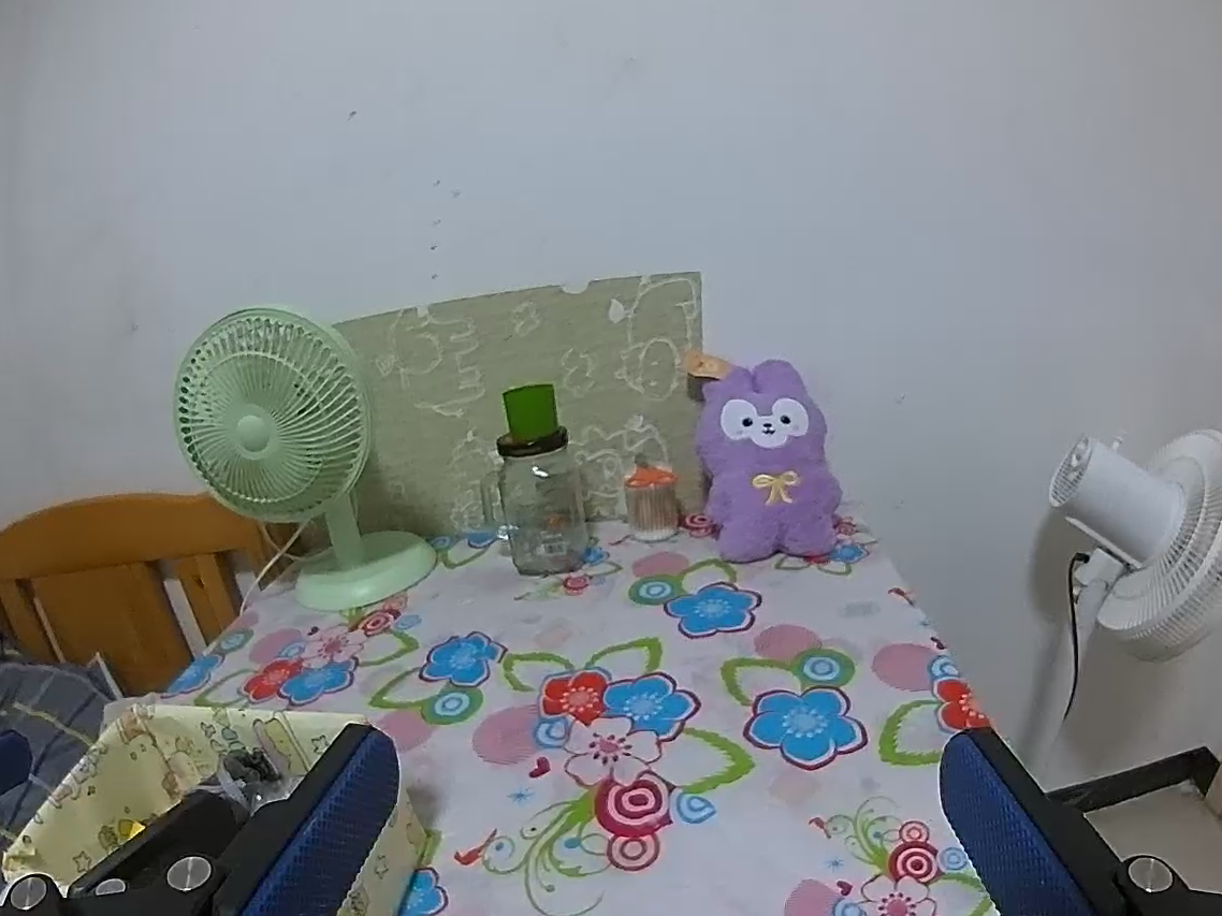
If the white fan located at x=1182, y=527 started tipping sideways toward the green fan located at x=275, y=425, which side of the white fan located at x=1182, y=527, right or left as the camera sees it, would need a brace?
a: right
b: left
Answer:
b
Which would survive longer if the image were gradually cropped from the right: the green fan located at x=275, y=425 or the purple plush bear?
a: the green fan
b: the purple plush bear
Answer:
a
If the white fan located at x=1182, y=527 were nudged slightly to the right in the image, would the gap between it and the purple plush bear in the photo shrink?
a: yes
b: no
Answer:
b
